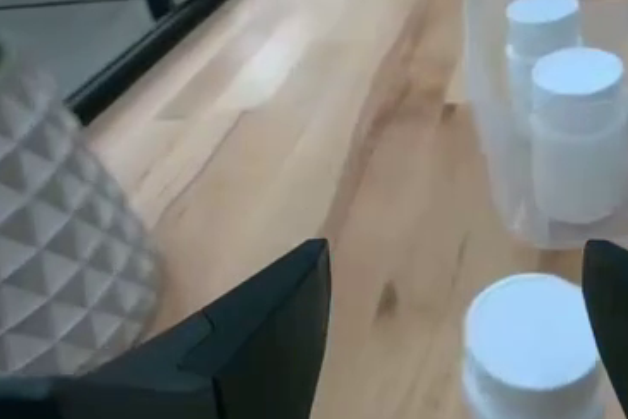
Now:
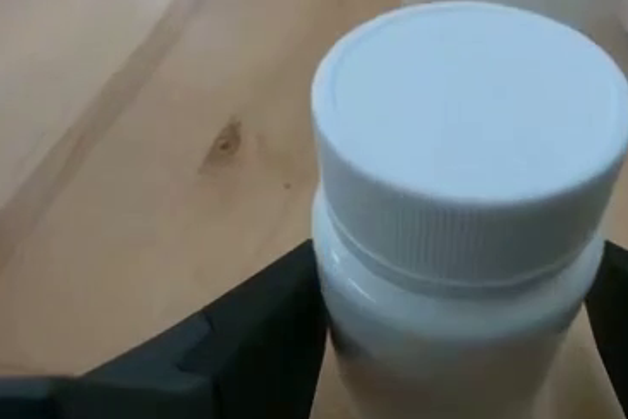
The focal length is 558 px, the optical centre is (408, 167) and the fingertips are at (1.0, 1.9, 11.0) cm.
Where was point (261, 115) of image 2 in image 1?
[408, 279]
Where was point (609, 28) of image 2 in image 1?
out of view
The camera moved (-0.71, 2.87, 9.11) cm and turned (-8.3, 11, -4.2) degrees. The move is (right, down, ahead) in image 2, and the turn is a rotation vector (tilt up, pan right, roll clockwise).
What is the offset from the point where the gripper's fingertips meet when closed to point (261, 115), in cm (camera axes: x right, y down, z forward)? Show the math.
Same point in image 1: (408, 279)
Lens distortion: small
Without the rotation = (408, 279) rotated by (8.3, -11, 4.2) degrees = (295, 194)
Shift in y = 194 − 115 = 79 px
Pixels from centre = 194 − 167 = 27 px
Depth = (focal length × move down − pixels from centre × move ahead) / shift = (558 × 2.87 − 27 × 9.11) / 79 = (1601.46 − 245.97) / 79 = 1355.49 / 79 = 17.2 cm
Right of the camera = (x − centre x) × depth / focal length = (261 − 408) × 17.2 / 558 = -4.5 cm
Down from the camera = (y − centre y) × depth / focal length = (115 − 167) × 17.2 / 558 = -1.6 cm
From the fingertips = (right, down, depth) − fingertips = (-4.5, -1.6, 17.2) − (1.0, 1.9, 11.0) = (-5.5, -3.5, 6.2) cm
Between the fingers? no
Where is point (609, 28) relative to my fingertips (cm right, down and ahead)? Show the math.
Same point in image 1: out of view, so can't triangulate
Depth by eye ≈ 18.3 cm
Right of the camera = (x − centre x) × depth / focal length = (609 − 408) × 18.3 / 558 = 6.6 cm
Down from the camera = (y − centre y) × depth / focal length = (28 − 167) × 18.3 / 558 = -4.6 cm
From the fingertips = (right, down, depth) − fingertips = (6.6, -4.6, 18.3) − (1.0, 1.9, 11.0) = (5.6, -6.5, 7.3) cm
Between the fingers? no
